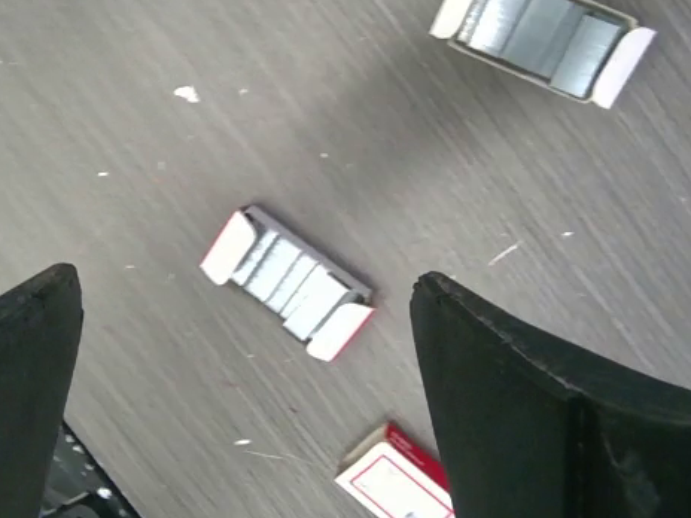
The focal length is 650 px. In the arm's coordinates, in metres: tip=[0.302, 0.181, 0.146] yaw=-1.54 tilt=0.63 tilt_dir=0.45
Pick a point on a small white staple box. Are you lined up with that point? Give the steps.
Small white staple box: at (389, 475)
Spot straight below the gripper: (341, 156)
Offset right in the picture ≈ 0.030 m
Offset up in the picture ≈ -0.147 m
Picture right, in the arm's axes = (cos(yaw), sin(yaw)) = (cos(-1.54), sin(-1.54)) = (0.031, -1.000)
Picture up, in the arm's axes = (-sin(yaw), cos(yaw)) = (1.000, 0.031)
Move = offset right × picture right + offset up × picture up = 0.030 × (0.031, -1.000) + (-0.147) × (1.000, 0.031) = (-0.146, -0.035) m
Goal = tip + move = (0.302, 0.181) + (-0.146, -0.035) = (0.156, 0.146) m
Distance to move = √((-0.146)² + (-0.035)²) = 0.150 m
Lined up (within 0.02 m)? 0.150 ≥ 0.02, so no
